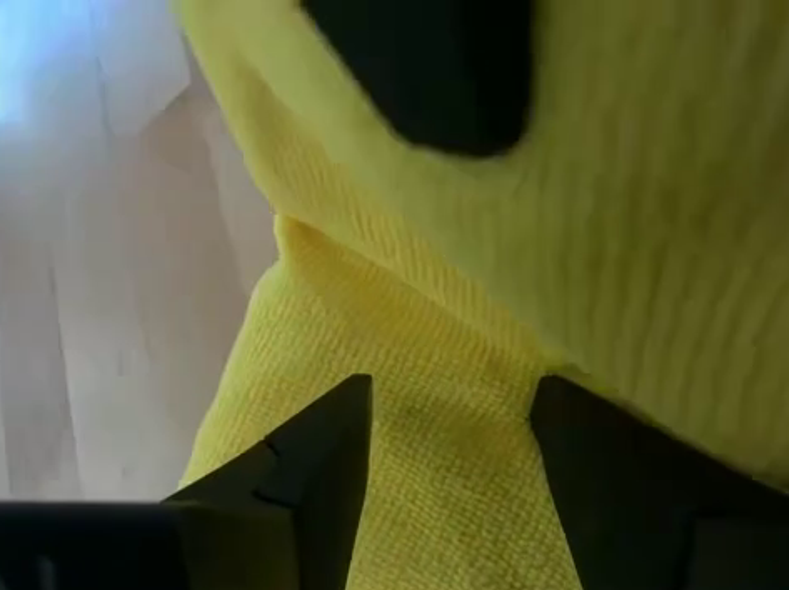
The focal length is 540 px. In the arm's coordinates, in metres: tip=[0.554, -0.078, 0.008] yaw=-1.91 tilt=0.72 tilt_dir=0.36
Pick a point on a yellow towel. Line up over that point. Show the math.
Yellow towel: pixel (446, 484)
Where the gripper would land: (477, 398)
Error right in the image ≈ -0.006 m
Error up in the image ≈ -0.018 m
Image right, in the arm's axes = (cos(yaw), sin(yaw)) = (cos(-1.91), sin(-1.91)) = (-0.333, -0.943)
Image up, in the arm's axes = (-sin(yaw), cos(yaw)) = (0.943, -0.333)
Move = error right × image right + error up × image up = -0.006 × (-0.333, -0.943) + (-0.018) × (0.943, -0.333) = (-0.015, 0.012) m
New position = tip + move = (0.554, -0.078) + (-0.015, 0.012) = (0.539, -0.066) m
Distance to move = √((-0.015)² + 0.012²) = 0.019 m
Lined up to begin with (within 0.02 m)? 0.019 < 0.02, so yes
